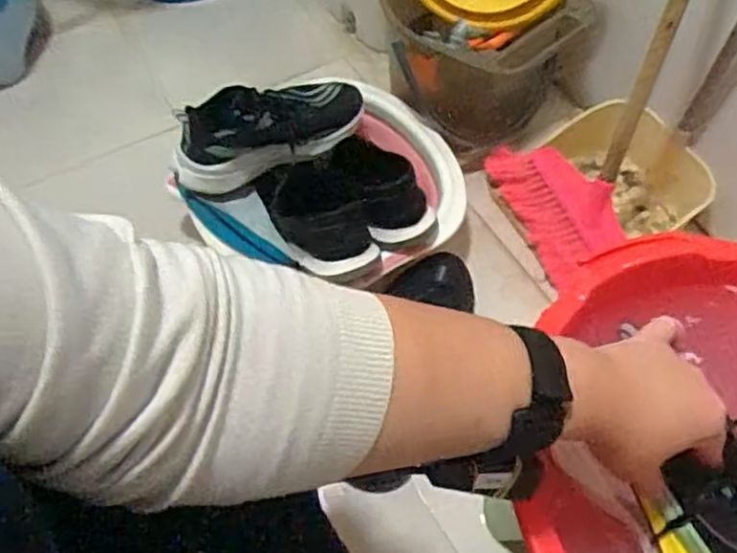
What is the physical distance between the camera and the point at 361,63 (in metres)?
1.29

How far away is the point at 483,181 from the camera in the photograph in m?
1.07

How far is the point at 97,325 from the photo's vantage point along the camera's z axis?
261 millimetres

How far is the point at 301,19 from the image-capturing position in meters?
1.24

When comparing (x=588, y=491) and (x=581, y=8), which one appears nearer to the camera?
(x=588, y=491)

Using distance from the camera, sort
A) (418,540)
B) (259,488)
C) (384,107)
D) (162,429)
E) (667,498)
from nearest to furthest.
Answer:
(162,429), (259,488), (667,498), (418,540), (384,107)

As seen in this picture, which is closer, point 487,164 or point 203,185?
point 203,185

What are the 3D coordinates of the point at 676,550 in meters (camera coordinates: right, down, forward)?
(0.217, 0.193, 0.486)

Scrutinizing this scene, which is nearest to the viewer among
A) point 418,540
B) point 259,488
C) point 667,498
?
point 259,488

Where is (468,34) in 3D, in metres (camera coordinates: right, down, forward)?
(0.138, -0.333, 0.957)

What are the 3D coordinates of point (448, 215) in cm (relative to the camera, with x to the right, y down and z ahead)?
(10.3, -7.8, 88.7)

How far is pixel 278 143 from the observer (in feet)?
2.92

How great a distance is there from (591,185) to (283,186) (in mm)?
406

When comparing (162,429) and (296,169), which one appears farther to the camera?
(296,169)

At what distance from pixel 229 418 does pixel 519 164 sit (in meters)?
0.79

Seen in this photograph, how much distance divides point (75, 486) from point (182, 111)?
25.71 inches

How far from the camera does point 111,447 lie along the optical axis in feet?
0.91

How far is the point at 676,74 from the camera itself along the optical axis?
3.054ft

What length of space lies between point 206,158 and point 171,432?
25.10 inches

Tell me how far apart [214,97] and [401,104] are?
1.033 ft

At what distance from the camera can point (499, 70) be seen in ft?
3.12

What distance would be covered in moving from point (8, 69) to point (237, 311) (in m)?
1.20

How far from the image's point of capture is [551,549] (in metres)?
0.46
